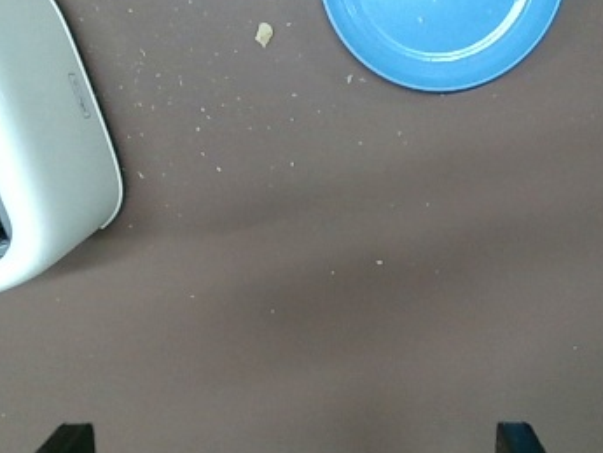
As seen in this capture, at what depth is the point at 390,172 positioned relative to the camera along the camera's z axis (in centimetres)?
59.7

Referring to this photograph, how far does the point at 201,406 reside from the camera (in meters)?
0.680

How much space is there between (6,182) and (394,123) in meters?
0.310

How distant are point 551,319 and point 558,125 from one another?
0.603ft

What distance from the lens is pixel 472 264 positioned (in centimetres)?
61.8

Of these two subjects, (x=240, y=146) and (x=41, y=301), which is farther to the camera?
(x=41, y=301)

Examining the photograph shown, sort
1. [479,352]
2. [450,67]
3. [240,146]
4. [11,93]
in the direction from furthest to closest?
[479,352] → [240,146] → [450,67] → [11,93]

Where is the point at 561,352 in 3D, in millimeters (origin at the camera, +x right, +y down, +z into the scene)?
(248, 120, 639)

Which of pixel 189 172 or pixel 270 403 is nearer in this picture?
pixel 189 172

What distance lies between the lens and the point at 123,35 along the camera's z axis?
57.5cm

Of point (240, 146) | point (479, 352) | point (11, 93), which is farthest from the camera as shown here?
point (479, 352)

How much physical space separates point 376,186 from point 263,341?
185mm

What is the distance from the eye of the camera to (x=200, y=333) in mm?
656

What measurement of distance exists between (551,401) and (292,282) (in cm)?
27.8

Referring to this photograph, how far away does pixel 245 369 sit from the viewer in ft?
2.181

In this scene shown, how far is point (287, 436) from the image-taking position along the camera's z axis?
684 millimetres

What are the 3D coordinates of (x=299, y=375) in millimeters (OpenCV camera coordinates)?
(-1, 142, 663)

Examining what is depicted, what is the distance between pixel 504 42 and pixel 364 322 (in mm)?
283

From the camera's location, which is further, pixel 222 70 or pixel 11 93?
pixel 222 70

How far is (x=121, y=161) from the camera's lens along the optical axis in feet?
1.996

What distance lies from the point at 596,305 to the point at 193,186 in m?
0.389

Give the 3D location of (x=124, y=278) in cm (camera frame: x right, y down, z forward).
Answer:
(-16.3, 4.8, 64.3)

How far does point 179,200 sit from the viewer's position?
0.617 meters
